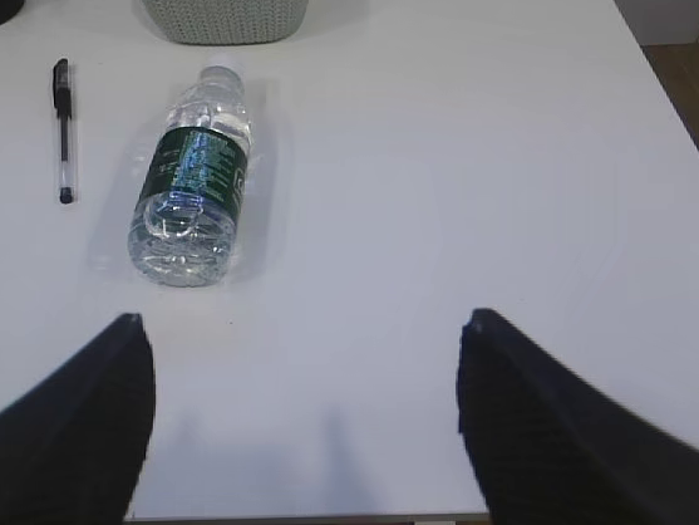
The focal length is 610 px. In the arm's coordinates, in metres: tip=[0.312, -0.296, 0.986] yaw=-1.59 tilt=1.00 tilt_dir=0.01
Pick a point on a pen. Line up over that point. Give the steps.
Pen: at (62, 88)
Where the gripper would land: (312, 493)
Offset right in the image ≈ -0.192 m
Offset up in the image ≈ 0.296 m
Image right, in the arm's axes = (cos(yaw), sin(yaw)) = (cos(-1.59), sin(-1.59)) = (-0.019, -1.000)
Image up, in the arm's axes = (-sin(yaw), cos(yaw)) = (1.000, -0.019)
Move = offset right × image right + offset up × image up = -0.192 × (-0.019, -1.000) + 0.296 × (1.000, -0.019) = (0.300, 0.186) m
Goal = tip + move = (0.312, -0.296) + (0.300, 0.186) = (0.612, -0.110) m
Length of the move = √(0.300² + 0.186²) = 0.353 m
Lined up before the move (within 0.02 m)? 0.353 ≥ 0.02, so no
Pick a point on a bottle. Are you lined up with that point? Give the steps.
Bottle: at (182, 235)
Where the gripper would land: (312, 493)
Offset right in the image ≈ -0.069 m
Offset up in the image ≈ 0.125 m
Image right, in the arm's axes = (cos(yaw), sin(yaw)) = (cos(-1.59), sin(-1.59)) = (-0.019, -1.000)
Image up, in the arm's axes = (-sin(yaw), cos(yaw)) = (1.000, -0.019)
Move = offset right × image right + offset up × image up = -0.069 × (-0.019, -1.000) + 0.125 × (1.000, -0.019) = (0.126, 0.067) m
Goal = tip + move = (0.312, -0.296) + (0.126, 0.067) = (0.438, -0.229) m
Length of the move = √(0.126² + 0.067²) = 0.143 m
Lined up (within 0.02 m)? 0.143 ≥ 0.02, so no
